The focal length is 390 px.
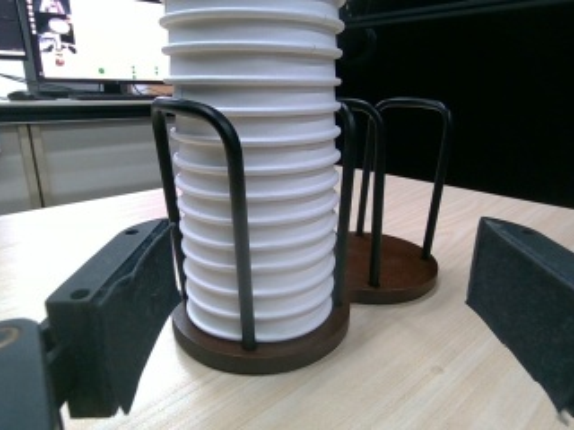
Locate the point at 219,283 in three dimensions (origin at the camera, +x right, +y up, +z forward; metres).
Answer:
(-0.034, -0.034, 0.194)

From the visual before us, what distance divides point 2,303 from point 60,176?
50.71 inches

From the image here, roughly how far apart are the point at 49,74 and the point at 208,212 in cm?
171.4

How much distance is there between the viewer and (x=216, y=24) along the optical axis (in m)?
0.156

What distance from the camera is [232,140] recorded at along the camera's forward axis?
153mm

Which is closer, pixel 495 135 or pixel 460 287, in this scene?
pixel 460 287

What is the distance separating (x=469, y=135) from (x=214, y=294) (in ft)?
2.521

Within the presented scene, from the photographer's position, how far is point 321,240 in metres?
0.199

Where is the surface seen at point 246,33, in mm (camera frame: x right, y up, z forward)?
(-16, 73, 155)

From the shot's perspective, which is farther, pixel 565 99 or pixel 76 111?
pixel 76 111

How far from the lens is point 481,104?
78.2 cm

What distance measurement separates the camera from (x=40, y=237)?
14.55 inches

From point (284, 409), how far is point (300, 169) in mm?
109

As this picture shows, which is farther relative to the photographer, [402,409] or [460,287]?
[460,287]

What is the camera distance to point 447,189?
55.2cm

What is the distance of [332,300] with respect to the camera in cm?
23.4

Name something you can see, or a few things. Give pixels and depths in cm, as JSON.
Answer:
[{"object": "dark brown holder", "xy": [391, 269], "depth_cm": 28.8}]

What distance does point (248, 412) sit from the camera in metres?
0.172
